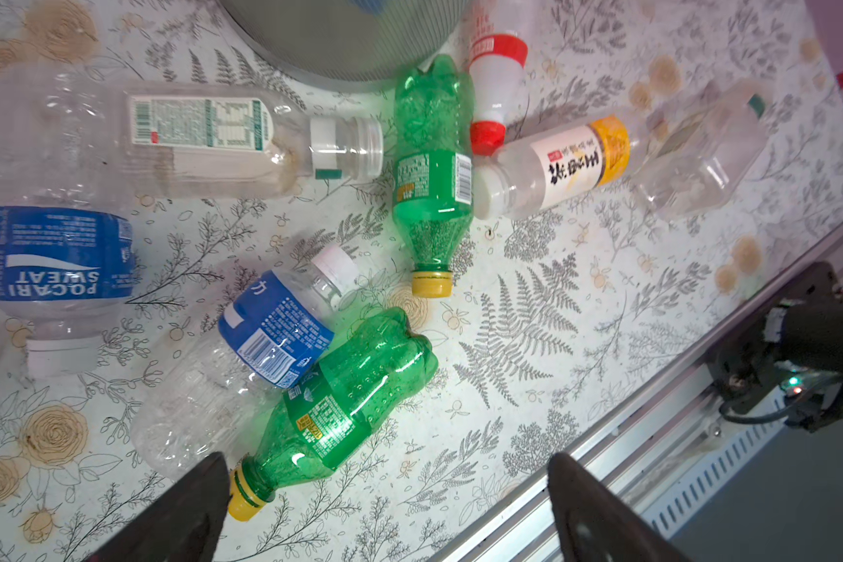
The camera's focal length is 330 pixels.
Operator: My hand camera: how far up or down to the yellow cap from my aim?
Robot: Down 120 mm.
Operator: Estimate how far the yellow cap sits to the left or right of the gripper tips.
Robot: Left 91 mm.
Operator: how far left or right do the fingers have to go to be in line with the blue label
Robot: Left 72 mm.
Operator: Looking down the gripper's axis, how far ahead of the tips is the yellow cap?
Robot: 67 mm.
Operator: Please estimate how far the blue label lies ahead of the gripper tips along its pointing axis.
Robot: 98 mm.
